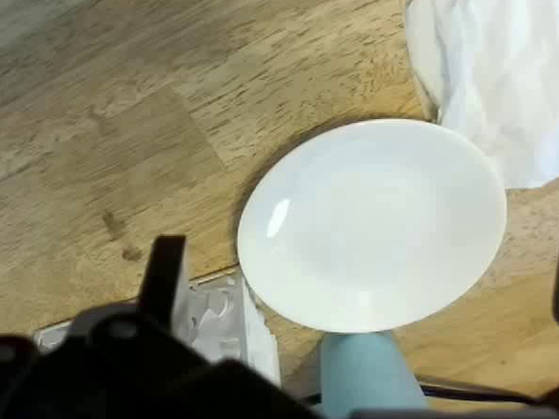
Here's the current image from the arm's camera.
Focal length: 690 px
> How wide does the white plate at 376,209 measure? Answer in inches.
approximately 6.7 in
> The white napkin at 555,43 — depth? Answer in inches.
approximately 14.8 in
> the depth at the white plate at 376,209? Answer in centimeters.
approximately 43.7 cm
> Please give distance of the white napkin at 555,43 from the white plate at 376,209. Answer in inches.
approximately 5.6 in
